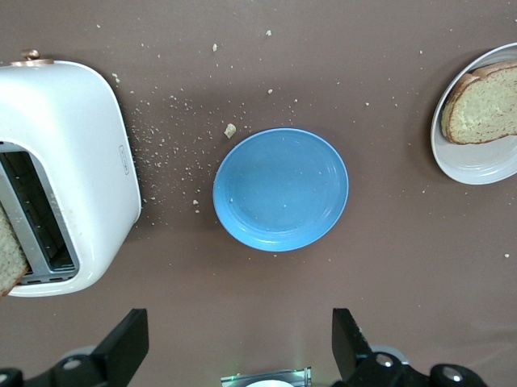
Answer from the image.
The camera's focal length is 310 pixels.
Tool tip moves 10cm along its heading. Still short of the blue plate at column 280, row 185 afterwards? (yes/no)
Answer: yes
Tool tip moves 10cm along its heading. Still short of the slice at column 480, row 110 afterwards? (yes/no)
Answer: yes
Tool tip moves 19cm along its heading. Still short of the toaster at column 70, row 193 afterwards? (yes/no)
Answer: no
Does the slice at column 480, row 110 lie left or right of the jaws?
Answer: Right, no doubt.
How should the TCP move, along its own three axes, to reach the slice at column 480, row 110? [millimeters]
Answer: In the end effector's own frame, reaching the slice at column 480, row 110 takes a move of 308mm to the right, 156mm up and 273mm forward.
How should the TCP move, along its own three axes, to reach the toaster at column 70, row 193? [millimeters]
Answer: Using the gripper's own axes, the move from the fingertips to the toaster at column 70, row 193 is 163mm to the left, 55mm up and 123mm forward.
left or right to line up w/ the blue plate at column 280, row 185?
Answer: I'm going with right.
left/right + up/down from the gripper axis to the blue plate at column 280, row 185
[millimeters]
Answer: The gripper should go 39mm to the right and 53mm up.
